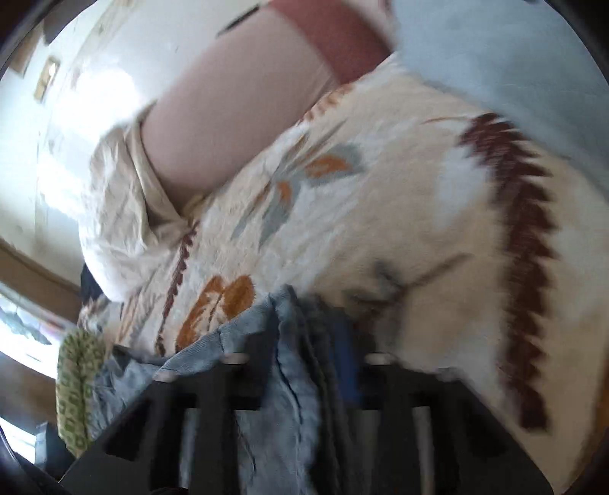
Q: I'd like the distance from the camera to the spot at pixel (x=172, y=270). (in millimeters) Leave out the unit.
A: 337
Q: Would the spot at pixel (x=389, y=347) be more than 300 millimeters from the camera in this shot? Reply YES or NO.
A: NO
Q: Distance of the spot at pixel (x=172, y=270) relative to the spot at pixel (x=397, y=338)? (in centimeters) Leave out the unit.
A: 34.6
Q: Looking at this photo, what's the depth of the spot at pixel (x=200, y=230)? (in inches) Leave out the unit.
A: 13.0
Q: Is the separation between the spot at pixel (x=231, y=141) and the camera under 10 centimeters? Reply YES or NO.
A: NO
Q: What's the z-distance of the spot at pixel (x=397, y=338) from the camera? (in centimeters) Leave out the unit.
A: 10.6
